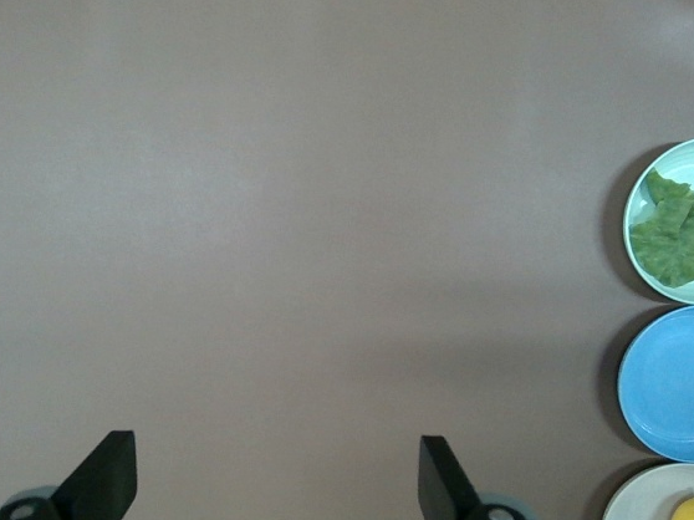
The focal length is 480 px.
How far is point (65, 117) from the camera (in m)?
0.59
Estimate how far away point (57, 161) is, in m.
0.59
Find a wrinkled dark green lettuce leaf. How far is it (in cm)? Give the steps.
Position in the image: (668, 240)
Edge pixels: (666, 179), (666, 285)
Span in pixels = 285 - 179 = 106 px
True span: about 12.8 cm
Distance = focal length * true span / span in pixels = 480 * 12.8 / 106 = 58.0 cm
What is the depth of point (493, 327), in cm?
60.5
